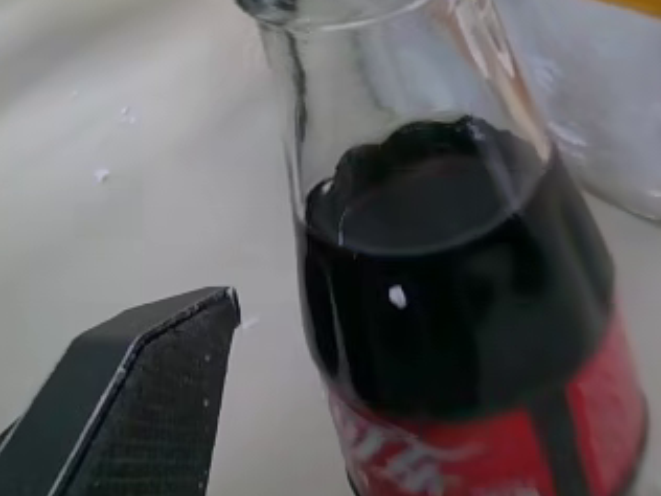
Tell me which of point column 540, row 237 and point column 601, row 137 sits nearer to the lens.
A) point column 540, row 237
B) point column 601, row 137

A)

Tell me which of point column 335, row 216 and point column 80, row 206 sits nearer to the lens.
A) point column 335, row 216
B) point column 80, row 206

A)

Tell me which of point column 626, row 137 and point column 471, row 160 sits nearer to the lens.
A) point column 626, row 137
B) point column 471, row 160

B)

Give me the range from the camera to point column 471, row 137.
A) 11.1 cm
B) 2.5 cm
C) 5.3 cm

A)

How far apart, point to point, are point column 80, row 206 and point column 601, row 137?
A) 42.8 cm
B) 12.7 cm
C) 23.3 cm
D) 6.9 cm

C)

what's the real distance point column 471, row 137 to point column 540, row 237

1.8 cm

